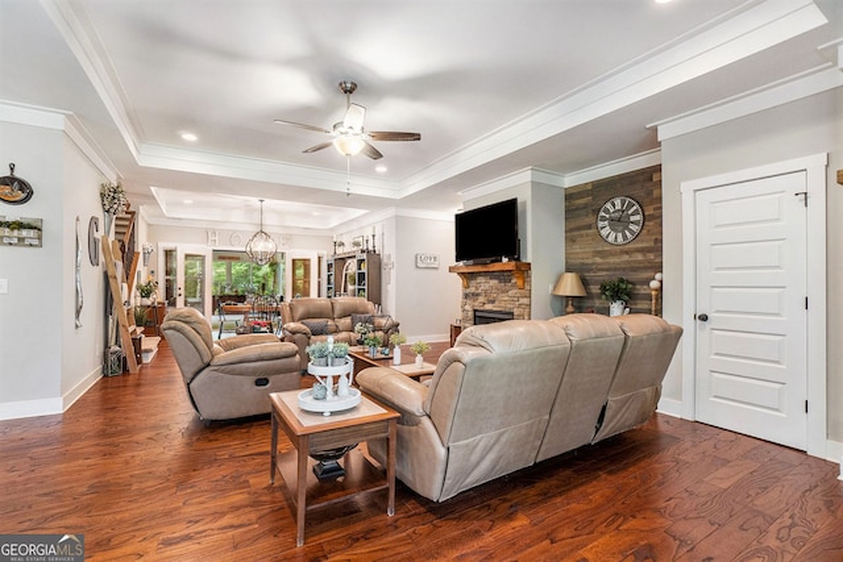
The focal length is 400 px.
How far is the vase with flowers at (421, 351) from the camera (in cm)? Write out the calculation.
Opposite edges: (419, 340), (419, 366)
Real span ≈ 24.5 cm
Span in the image = 366 - 340 = 26 px
Depth = focal length × real span / span in the image = 400 × 24.5 / 26 = 376.9 cm
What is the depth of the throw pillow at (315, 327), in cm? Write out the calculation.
Opposite edges: (302, 323), (328, 322)
Real span ≈ 36.0 cm
Span in the image = √((328 - 302)² + (323 - 322)²) = 26 px
Depth = focal length × real span / span in the image = 400 × 36.0 / 26 = 553.8 cm
